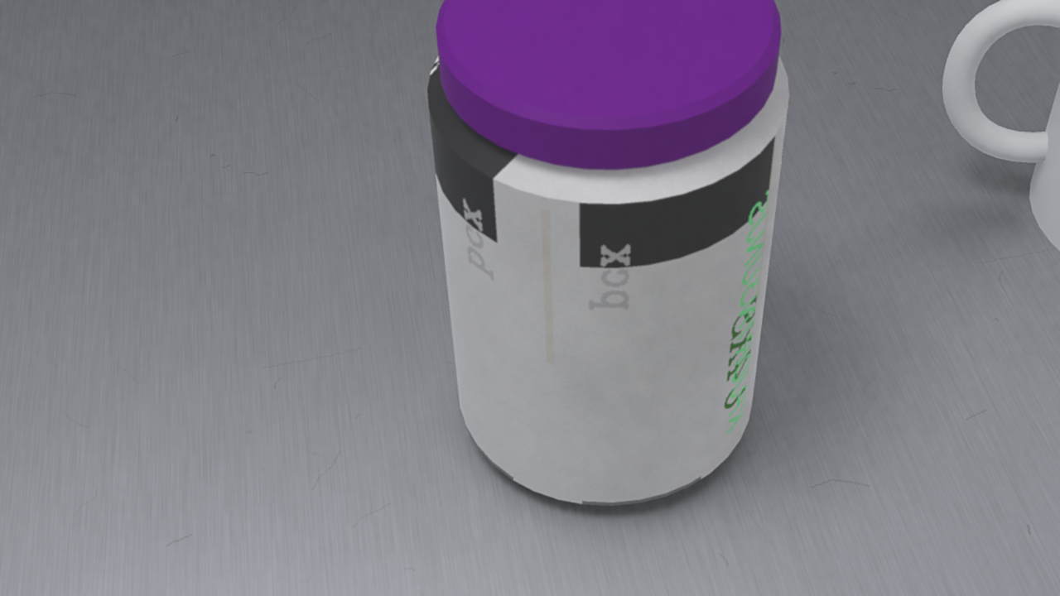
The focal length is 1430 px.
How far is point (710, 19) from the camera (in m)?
0.330
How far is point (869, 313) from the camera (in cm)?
45.3
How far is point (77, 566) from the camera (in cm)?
39.6
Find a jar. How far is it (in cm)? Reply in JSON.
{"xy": [607, 232], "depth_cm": 32.3}
